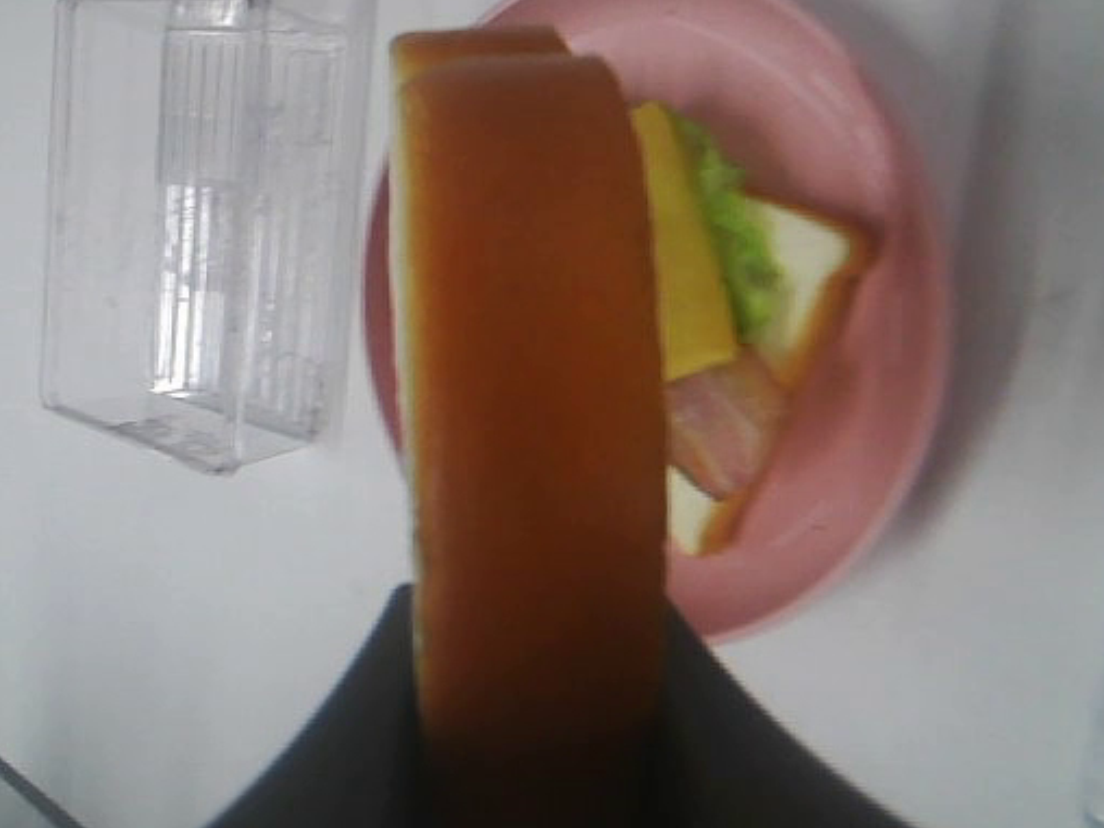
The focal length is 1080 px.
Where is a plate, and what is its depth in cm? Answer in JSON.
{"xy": [692, 33], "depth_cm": 33.2}
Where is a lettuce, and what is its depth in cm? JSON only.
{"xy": [750, 270], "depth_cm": 30.5}
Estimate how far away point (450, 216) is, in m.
0.076
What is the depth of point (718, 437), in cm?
30.3
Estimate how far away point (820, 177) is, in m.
0.314
